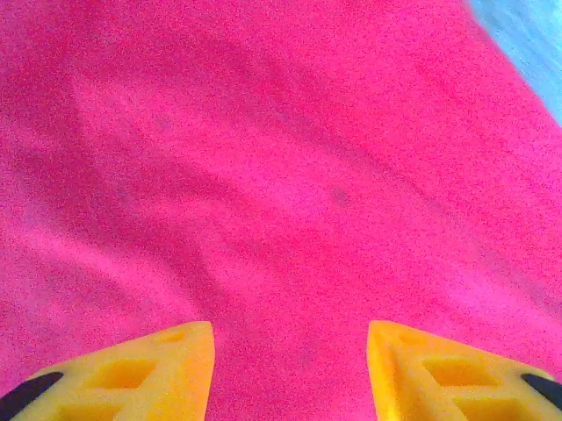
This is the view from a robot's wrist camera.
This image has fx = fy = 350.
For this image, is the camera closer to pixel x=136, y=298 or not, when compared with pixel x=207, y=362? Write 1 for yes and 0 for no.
0
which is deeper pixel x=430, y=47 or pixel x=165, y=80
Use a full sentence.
Depth comparison of pixel x=430, y=47 and pixel x=165, y=80: the farther is pixel x=430, y=47.
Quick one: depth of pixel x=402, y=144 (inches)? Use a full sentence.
The camera's distance to pixel x=402, y=144 comes out to 7.2 inches.
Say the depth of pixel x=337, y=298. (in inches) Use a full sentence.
Seen from the camera, pixel x=337, y=298 lies at a depth of 6.7 inches.
